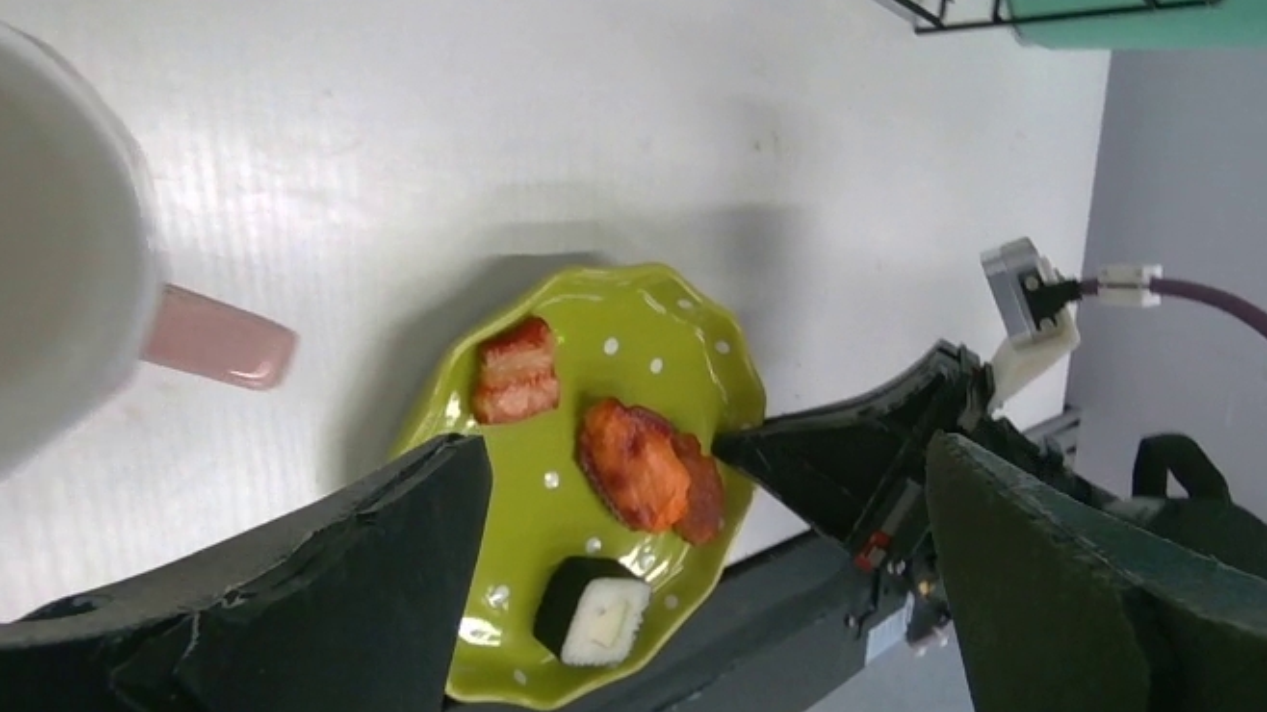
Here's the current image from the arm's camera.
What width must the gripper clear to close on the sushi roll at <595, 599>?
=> roughly 4.6 cm
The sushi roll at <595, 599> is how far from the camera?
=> 35.3 cm or so.
